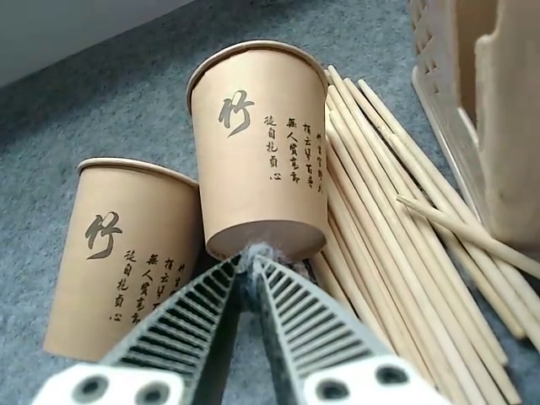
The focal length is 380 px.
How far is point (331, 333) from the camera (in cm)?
9.1
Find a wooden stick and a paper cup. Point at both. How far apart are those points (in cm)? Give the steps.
Wooden stick: at (428, 326), depth: about 15.9 cm
Paper cup: at (133, 242), depth: about 16.8 cm
Difference in the image plane: about 13.0 cm
Depth difference = 16.8 - 15.9 = 0.9 cm
Total distance = sqrt(difference in the image plane^2 + depth difference^2) = sqrt(13.0^2 + 0.9^2) = 13.0 cm
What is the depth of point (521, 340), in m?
0.149
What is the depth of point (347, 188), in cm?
20.6
